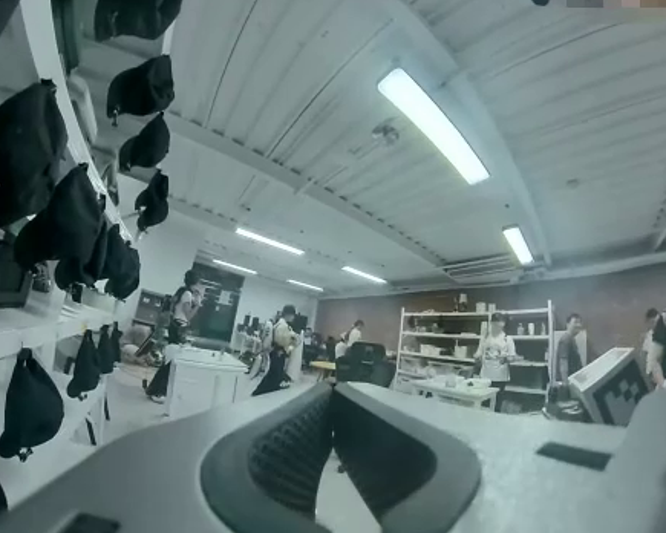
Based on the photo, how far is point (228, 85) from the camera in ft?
4.930

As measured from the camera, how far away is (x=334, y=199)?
9.337ft

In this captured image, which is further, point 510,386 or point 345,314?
point 345,314

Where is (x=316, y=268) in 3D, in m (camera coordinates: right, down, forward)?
(-0.340, 0.045, 4.654)

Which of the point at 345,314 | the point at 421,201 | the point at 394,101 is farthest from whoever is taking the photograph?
the point at 345,314

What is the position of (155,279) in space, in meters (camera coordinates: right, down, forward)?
(-2.998, 0.210, 3.312)

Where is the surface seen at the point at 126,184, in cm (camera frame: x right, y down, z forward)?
(-296.5, -120.6, 254.7)

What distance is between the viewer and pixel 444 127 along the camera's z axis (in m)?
1.311

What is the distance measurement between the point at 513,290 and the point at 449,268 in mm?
1245

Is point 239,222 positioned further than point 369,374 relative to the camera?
Yes

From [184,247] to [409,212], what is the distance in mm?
3704

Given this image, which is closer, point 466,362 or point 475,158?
point 475,158

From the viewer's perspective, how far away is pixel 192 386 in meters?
2.193

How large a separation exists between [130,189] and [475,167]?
4.217 meters

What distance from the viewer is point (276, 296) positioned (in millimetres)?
4534

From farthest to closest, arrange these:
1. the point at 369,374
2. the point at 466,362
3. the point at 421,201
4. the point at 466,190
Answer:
1. the point at 466,362
2. the point at 421,201
3. the point at 466,190
4. the point at 369,374

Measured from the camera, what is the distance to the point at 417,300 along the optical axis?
15.222 ft

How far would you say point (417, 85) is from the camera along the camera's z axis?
1.076 m

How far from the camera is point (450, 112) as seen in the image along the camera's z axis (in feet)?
4.872

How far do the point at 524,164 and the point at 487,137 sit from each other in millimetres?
728

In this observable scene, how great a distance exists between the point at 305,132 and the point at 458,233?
2.626m

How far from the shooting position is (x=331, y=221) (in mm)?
3497

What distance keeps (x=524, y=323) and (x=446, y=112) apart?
352.2 centimetres
